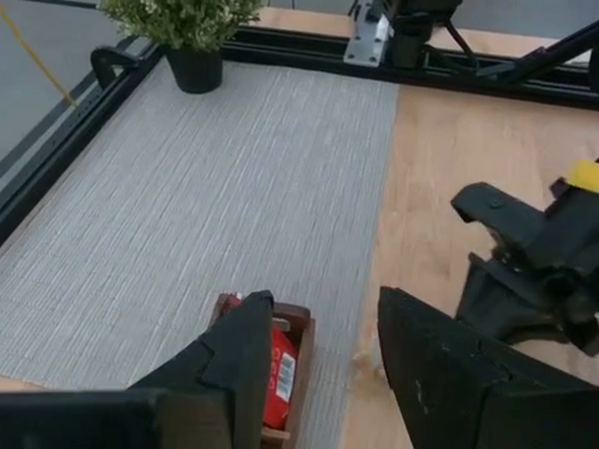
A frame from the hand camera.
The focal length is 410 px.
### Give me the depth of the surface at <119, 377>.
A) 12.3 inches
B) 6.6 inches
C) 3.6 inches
A)

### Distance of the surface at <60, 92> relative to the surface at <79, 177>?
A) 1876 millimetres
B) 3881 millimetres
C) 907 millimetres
A)

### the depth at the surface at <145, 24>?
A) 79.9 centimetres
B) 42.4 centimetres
B)

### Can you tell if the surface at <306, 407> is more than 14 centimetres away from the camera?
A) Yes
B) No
A)

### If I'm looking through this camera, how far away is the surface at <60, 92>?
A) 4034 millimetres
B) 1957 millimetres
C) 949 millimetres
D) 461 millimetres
B)

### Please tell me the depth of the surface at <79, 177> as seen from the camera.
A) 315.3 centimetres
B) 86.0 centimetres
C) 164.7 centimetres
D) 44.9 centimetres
D)

